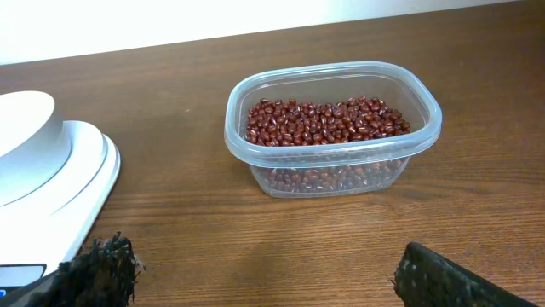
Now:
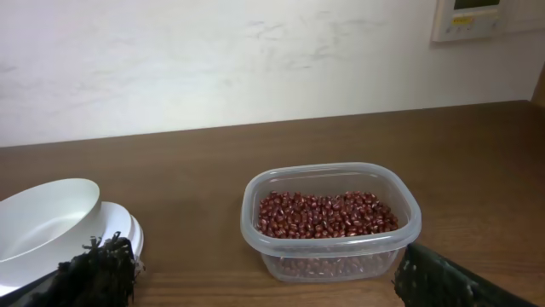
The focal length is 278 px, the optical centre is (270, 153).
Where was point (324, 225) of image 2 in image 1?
[324, 134]
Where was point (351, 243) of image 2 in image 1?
[354, 149]
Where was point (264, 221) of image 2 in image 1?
[253, 132]
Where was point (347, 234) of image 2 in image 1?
[350, 141]
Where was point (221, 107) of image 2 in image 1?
[203, 14]
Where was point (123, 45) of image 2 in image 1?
out of view
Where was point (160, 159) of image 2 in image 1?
[136, 76]
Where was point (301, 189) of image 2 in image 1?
[296, 97]
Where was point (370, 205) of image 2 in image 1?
[377, 111]
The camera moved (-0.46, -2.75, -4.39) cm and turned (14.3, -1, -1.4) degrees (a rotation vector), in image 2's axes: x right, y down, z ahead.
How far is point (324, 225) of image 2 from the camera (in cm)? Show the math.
Match in image 1: (324, 134)
Lens distortion: small
Without the rotation = (324, 134) rotated by (-14.3, 1, 1.4) degrees = (330, 205)
Parallax in y = 205 - 225 = -20 px
Pixels from centre = 205 - 153 = 52 px
Depth = (focal length · move down - pixels from centre · move ahead) / parallax = (278 · (-2.75) - 52 · (-4.39)) / (-20) = (-764.5 - (-228.28)) / (-20) = -536.22 / (-20) = 26.8 cm
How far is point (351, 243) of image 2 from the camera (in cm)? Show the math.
Match in image 1: (354, 149)
Lens distortion: small
Without the rotation = (354, 149) rotated by (-14.3, 1, 1.4) degrees = (361, 222)
Parallax in y = 222 - 243 = -21 px
Pixels from centre = 222 - 153 = 69 px
Depth = (focal length · move down - pixels from centre · move ahead) / parallax = (278 · (-2.75) - 69 · (-4.39)) / (-21) = (-764.5 - (-302.91)) / (-21) = -461.59 / (-21) = 22.0 cm
